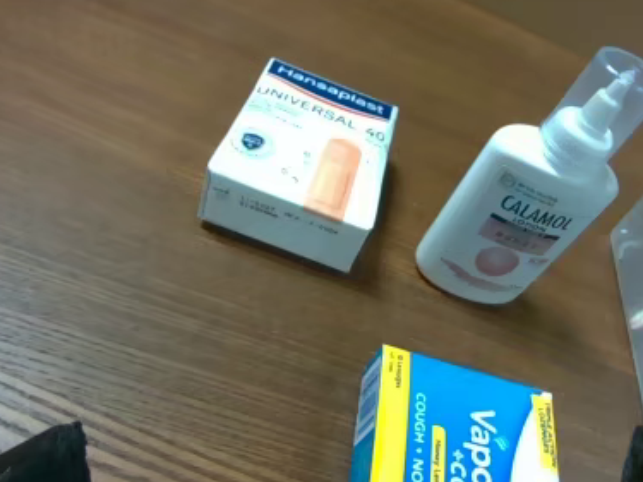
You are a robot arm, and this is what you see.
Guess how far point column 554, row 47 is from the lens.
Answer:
22.0 in
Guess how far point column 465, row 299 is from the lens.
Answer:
11.7 in
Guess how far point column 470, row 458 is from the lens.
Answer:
8.0 in
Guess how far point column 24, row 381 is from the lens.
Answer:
8.3 in
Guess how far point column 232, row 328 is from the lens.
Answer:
9.8 in
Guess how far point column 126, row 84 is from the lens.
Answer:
13.1 in
